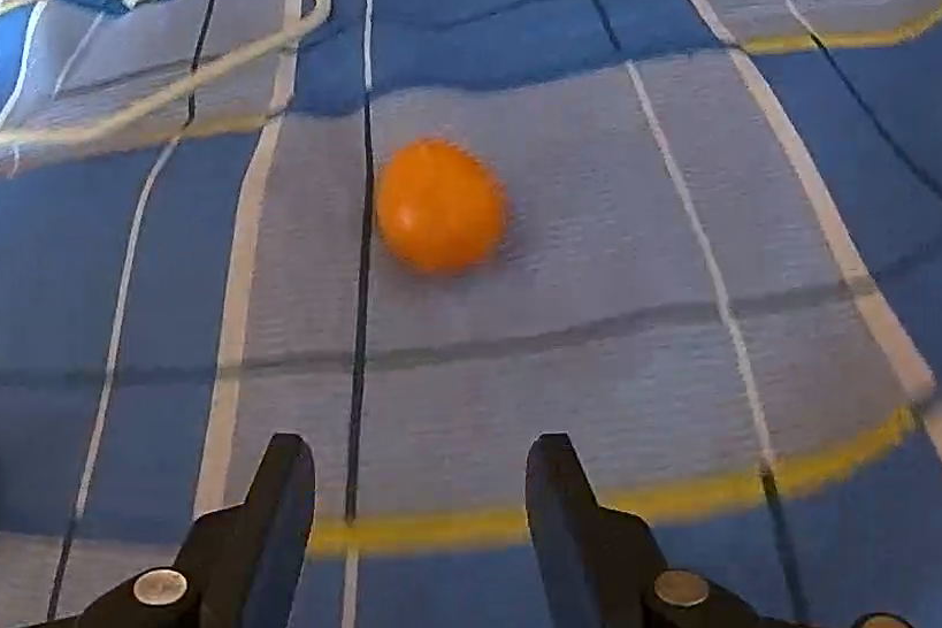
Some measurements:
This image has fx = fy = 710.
- the small orange seen at (436, 194) real width: 0.037 meters.
- the blue checked cloth seen at (923, 205) ↔ the small orange seen at (436, 194) distance: 0.137 meters.
